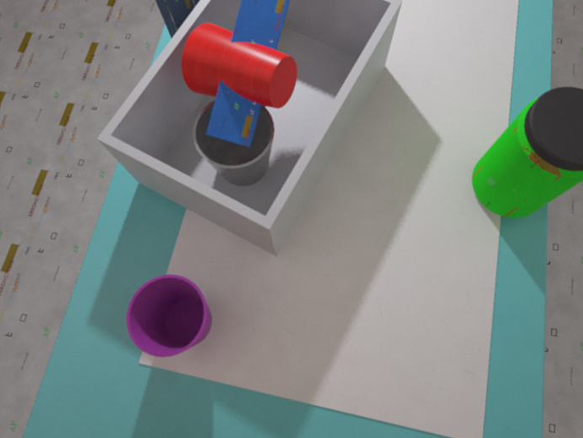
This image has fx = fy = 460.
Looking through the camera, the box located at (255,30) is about 45.4 centimeters away.
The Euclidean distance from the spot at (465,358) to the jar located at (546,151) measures 23.6 centimeters.
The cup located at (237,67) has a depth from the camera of 44.6 centimeters.
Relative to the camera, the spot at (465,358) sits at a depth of 50.6 centimeters.
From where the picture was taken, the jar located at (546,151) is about 41.1 centimeters away.
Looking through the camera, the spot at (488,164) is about 50.7 centimeters away.
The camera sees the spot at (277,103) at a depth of 46.3 centimeters.
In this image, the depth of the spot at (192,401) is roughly 50.4 centimeters.
